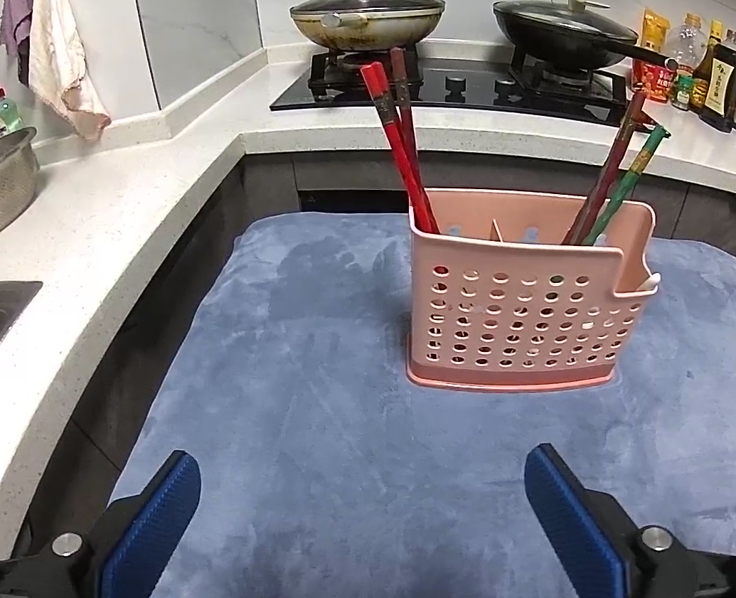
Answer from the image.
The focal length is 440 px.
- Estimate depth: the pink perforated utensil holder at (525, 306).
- Roughly 27.8 centimetres.
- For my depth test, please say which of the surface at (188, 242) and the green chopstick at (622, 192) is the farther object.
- The surface at (188, 242).
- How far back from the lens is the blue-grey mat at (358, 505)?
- Roughly 27.7 centimetres.
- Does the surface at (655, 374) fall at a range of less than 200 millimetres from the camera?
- No.
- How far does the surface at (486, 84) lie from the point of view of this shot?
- Roughly 80.9 centimetres.
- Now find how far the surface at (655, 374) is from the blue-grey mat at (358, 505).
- Roughly 29.0 centimetres.
